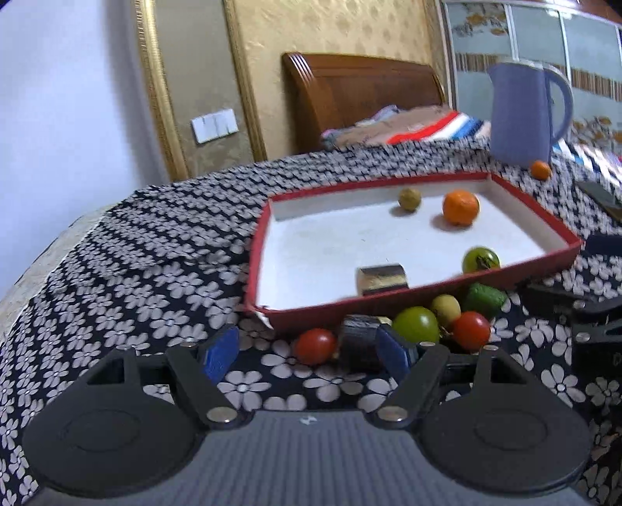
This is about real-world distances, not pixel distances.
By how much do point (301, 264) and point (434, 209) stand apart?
0.605ft

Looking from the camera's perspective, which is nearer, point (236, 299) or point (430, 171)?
point (236, 299)

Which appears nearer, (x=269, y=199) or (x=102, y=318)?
(x=102, y=318)

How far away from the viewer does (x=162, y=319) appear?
249mm

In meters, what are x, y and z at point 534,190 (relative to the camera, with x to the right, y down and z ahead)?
(0.372, -0.113, 0.359)

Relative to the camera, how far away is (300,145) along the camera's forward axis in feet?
4.251

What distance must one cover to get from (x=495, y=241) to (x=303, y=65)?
120.6cm

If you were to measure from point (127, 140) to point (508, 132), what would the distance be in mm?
1096

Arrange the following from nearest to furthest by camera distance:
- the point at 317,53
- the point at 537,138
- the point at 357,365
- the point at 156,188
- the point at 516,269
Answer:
1. the point at 357,365
2. the point at 516,269
3. the point at 537,138
4. the point at 156,188
5. the point at 317,53

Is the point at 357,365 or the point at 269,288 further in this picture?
the point at 269,288

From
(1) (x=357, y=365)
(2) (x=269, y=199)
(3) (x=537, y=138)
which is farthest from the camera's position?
(3) (x=537, y=138)

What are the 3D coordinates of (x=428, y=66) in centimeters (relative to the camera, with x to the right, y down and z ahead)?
(107.9, -171.7, 201.6)

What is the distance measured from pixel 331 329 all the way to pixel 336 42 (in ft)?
5.408

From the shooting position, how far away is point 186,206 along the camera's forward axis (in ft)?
1.641

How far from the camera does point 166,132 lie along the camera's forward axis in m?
0.800

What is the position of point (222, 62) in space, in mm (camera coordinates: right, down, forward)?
(-315, -726, 860)

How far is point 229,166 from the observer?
3.403 feet

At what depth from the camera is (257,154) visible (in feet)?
3.620

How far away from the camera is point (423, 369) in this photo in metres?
0.079

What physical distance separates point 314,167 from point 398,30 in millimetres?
2036

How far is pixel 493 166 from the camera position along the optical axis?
47.1 cm

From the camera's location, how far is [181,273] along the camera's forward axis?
0.311 metres

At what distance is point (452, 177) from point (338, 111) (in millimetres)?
1098
